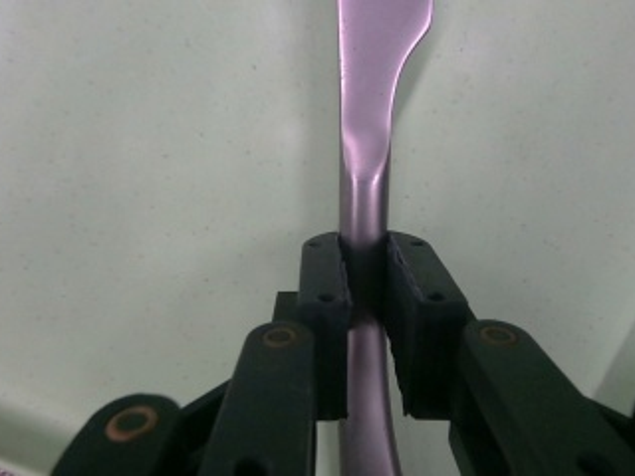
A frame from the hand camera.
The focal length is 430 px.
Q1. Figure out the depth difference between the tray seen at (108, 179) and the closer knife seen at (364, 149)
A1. 2.1 cm

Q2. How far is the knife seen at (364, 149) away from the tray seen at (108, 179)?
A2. 6.6 cm

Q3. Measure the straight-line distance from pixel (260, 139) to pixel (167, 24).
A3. 3.6 cm

